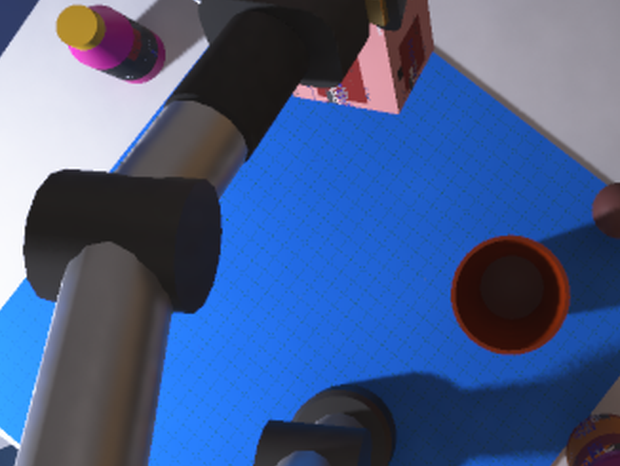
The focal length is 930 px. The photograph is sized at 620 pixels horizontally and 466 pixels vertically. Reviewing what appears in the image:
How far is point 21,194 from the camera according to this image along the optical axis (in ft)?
2.647

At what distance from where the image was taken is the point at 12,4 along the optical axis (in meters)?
0.916

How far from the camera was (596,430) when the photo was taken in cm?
63.8

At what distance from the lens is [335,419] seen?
0.683m

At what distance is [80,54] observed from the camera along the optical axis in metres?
0.705

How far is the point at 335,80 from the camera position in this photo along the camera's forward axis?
515 millimetres

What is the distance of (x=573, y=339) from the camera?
0.702 meters

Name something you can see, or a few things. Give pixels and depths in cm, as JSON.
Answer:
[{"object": "cup", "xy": [510, 295], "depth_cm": 70.9}, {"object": "bottle", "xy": [111, 42], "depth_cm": 70.1}]

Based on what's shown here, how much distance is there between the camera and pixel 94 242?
412 mm
